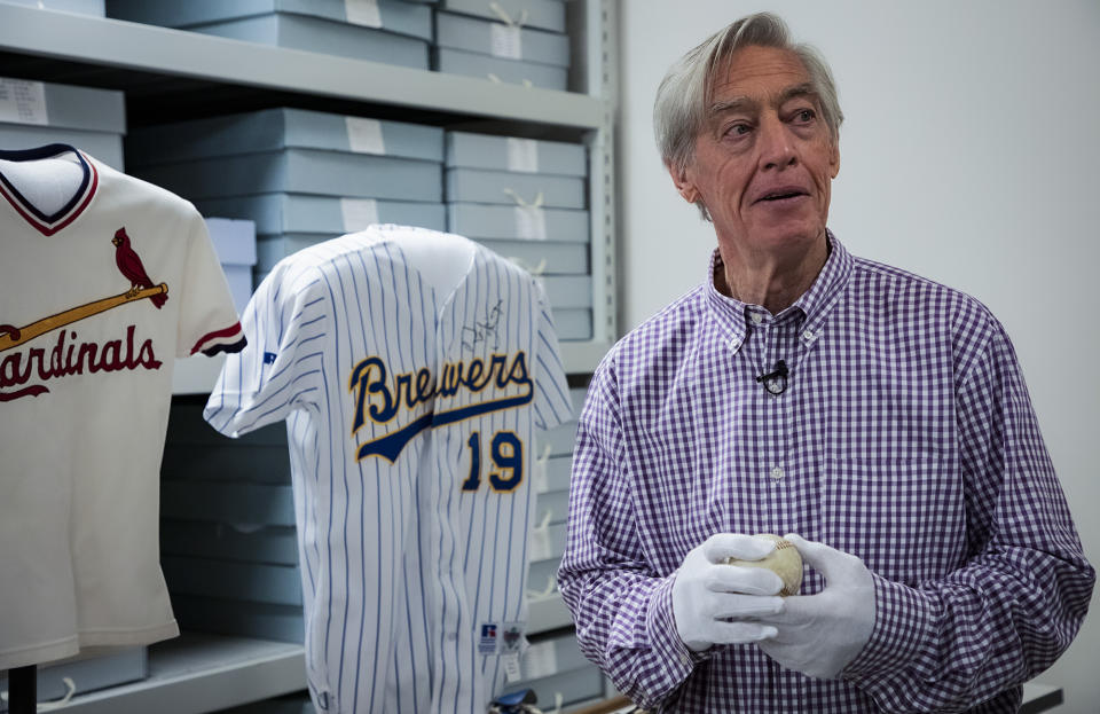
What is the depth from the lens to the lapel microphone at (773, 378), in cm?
129.9
